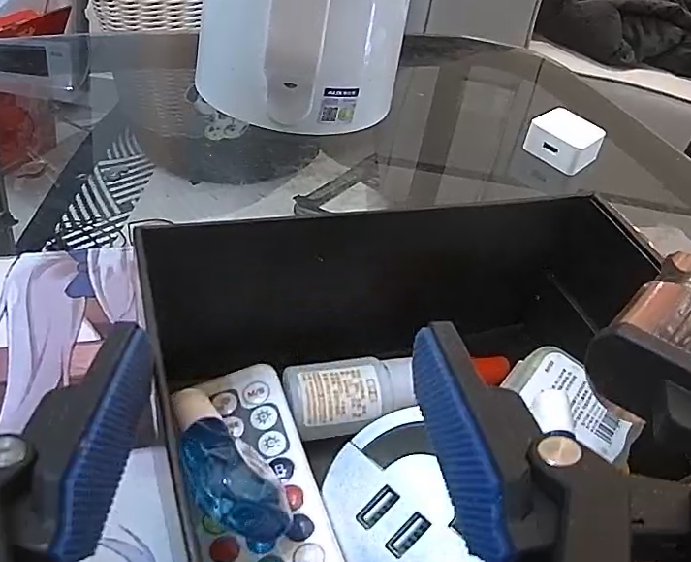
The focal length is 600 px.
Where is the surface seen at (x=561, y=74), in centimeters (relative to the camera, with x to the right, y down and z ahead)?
(23.4, -21.0, 57.6)

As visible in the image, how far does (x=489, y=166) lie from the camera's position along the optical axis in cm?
38.5

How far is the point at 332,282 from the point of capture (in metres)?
0.196

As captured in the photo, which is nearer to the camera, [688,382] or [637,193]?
[688,382]

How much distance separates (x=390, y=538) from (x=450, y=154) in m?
0.285

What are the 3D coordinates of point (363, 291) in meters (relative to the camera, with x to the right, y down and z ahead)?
(0.006, 0.004, 0.204)

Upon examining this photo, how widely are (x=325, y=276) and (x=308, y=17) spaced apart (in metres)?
0.151

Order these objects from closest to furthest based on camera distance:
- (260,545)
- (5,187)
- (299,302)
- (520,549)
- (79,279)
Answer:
(520,549) → (260,545) → (299,302) → (79,279) → (5,187)

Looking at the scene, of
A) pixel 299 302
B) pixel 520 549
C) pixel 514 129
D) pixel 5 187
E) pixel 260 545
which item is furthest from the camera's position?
pixel 514 129

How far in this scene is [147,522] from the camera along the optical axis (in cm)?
16.7

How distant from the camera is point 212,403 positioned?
0.189 m

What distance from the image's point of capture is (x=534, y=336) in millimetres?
255

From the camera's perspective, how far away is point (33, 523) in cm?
6.5

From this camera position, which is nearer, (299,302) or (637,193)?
(299,302)

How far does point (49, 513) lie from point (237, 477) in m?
0.095

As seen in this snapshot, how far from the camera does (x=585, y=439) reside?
0.186m

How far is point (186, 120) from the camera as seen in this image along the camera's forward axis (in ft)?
1.185

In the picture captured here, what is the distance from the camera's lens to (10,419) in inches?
7.07

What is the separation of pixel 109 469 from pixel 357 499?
0.311 feet

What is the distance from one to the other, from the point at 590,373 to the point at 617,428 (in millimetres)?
84

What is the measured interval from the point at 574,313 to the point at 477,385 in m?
0.149

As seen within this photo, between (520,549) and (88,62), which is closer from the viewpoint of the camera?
(520,549)

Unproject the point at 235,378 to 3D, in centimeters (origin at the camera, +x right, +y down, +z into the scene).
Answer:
(-3.6, 3.3, 19.5)
